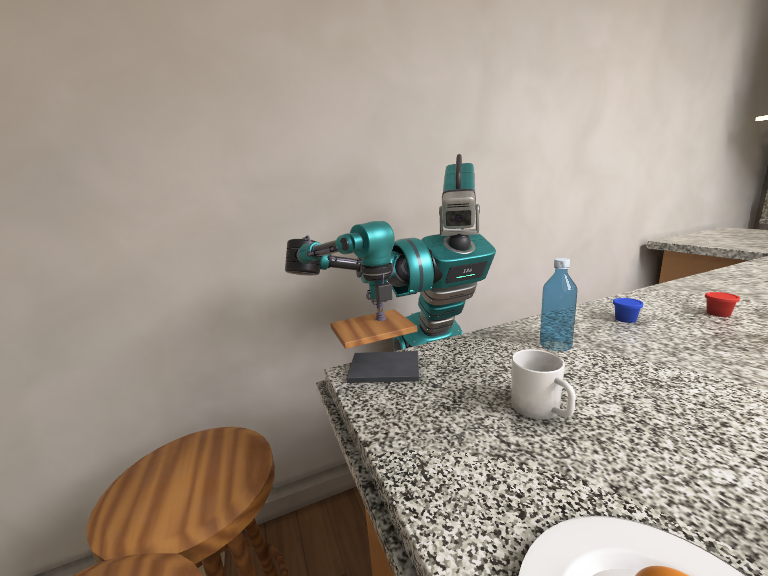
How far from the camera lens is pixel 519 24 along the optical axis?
144.7 centimetres

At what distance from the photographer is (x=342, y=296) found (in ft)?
4.68

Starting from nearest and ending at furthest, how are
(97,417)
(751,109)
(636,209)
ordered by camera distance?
(97,417) < (636,209) < (751,109)

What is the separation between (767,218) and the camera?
234.8 centimetres

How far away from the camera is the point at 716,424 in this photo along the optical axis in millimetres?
562

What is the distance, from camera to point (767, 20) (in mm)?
2058

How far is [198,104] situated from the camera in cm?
108.9

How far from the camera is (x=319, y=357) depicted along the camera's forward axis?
1.45 m

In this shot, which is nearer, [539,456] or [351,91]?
[539,456]

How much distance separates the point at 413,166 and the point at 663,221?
175.5 cm

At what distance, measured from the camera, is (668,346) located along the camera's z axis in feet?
2.68

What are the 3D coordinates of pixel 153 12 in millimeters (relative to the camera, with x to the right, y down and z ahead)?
(-668, -798, 997)

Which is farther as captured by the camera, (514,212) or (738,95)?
(738,95)

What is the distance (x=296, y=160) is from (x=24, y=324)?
0.98 meters

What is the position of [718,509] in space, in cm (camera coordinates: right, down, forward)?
(41.1, 27.2, 42.3)

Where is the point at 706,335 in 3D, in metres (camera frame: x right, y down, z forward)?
(0.804, 0.118, 0.858)

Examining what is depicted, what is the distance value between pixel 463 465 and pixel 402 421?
139mm

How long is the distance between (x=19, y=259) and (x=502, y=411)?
1.38 meters

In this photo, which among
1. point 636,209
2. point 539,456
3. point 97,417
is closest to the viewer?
point 539,456

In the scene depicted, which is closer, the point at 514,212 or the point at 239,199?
the point at 239,199

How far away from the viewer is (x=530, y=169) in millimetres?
1643

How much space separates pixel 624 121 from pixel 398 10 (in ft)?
4.38

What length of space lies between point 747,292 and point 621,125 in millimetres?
1103
